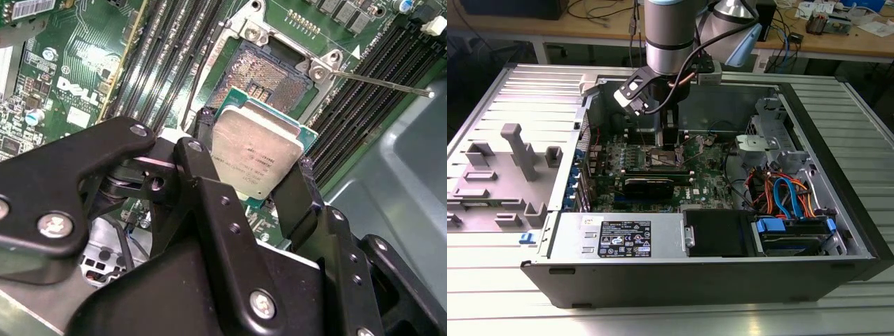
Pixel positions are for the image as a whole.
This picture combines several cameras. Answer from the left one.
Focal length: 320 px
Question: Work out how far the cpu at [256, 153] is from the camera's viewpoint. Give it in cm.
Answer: 14.8

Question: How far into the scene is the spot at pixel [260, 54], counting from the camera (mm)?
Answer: 183

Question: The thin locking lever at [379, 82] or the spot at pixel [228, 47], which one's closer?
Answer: thin locking lever at [379, 82]

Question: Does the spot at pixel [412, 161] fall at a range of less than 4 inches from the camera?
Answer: no

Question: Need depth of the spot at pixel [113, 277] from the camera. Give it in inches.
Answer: 11.2

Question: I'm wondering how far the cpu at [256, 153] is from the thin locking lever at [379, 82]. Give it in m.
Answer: 0.068

